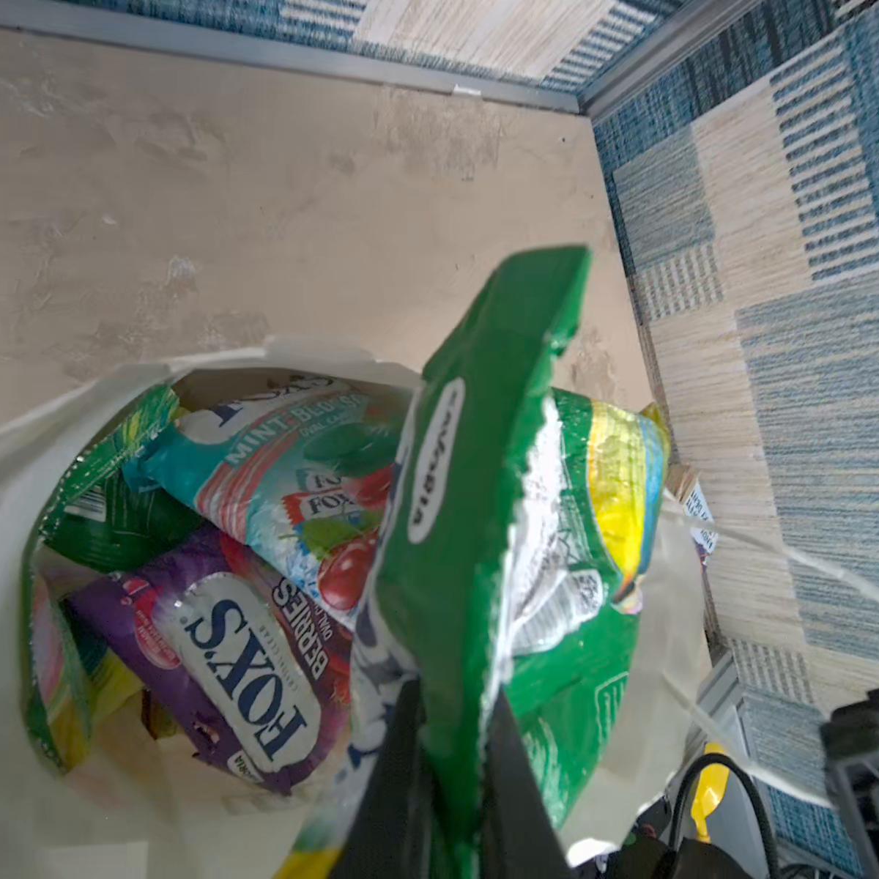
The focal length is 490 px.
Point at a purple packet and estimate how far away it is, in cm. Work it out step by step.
Location: (221, 636)
Opposite edges: (156, 558), (325, 757)
Size in the image = sqrt((325 - 156)^2 + (757 - 558)^2) = 261 px
Real size ≈ 11.3 cm
Depth = focal length * real size / size in the image = 490 * 11.3 / 261 = 21.2 cm
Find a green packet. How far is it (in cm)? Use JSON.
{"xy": [494, 554], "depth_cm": 7.8}
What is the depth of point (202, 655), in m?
0.19
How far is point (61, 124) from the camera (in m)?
0.31
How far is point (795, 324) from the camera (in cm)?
54.7
